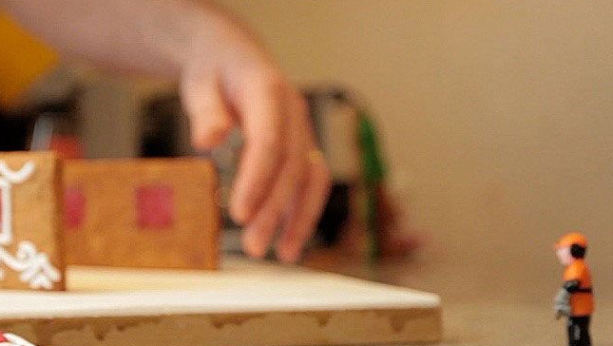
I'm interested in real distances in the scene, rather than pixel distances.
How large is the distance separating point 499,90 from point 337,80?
0.36 m

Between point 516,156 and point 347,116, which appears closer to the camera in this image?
point 347,116

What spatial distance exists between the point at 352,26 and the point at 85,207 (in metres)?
1.38

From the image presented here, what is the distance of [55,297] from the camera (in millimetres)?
705

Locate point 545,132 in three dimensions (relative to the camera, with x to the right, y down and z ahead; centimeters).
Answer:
(49, -8, 245)

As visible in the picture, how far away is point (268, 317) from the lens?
684 mm

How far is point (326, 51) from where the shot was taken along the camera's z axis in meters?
2.27

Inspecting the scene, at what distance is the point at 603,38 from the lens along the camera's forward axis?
2.50m

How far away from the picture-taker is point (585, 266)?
0.61 metres

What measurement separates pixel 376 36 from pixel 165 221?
1.40 m

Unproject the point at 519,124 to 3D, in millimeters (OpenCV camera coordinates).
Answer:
(435, -101, 2427)

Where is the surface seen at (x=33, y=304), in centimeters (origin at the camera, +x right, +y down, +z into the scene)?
(-16, 8, 67)

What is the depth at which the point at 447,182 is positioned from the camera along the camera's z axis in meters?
2.35

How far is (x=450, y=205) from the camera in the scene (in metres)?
2.36

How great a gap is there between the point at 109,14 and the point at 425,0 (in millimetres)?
1295

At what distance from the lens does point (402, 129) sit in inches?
91.7

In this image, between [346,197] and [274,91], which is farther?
[346,197]

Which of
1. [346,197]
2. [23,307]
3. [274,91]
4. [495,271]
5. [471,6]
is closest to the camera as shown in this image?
[23,307]

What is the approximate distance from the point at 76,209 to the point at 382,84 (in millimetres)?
1392

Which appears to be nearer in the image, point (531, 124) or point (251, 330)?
point (251, 330)

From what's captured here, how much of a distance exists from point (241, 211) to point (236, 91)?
117 millimetres

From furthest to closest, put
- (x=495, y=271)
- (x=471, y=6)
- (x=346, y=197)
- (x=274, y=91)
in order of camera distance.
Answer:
(x=471, y=6) > (x=346, y=197) > (x=495, y=271) > (x=274, y=91)

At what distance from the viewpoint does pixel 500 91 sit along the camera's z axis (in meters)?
2.42
